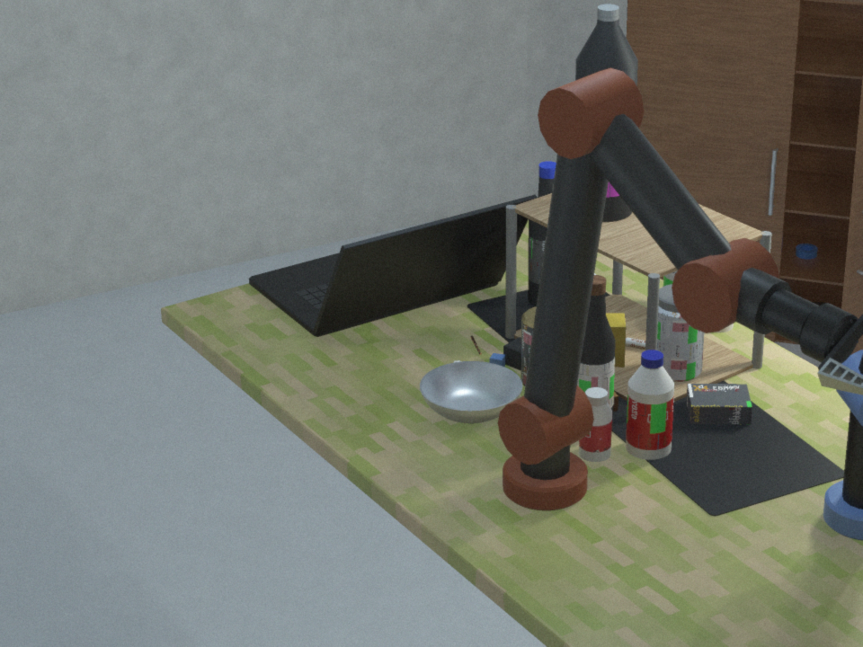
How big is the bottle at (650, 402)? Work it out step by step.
True span ~ 15.4 cm
Edges: (648, 459), (652, 350)
Span in pixels = sqrt((652 - 648)**2 + (459 - 350)**2) = 109 px
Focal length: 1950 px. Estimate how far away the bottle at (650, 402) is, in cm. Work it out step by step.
Distance = focal length * true span / span in pixels = 1950 * 15.4 / 109 = 275.5 cm
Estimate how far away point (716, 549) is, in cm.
247.4
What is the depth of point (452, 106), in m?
5.553
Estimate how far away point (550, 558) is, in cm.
246.1
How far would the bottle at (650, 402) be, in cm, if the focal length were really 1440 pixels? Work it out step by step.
Distance = focal length * true span / span in pixels = 1440 * 15.4 / 109 = 203.4 cm
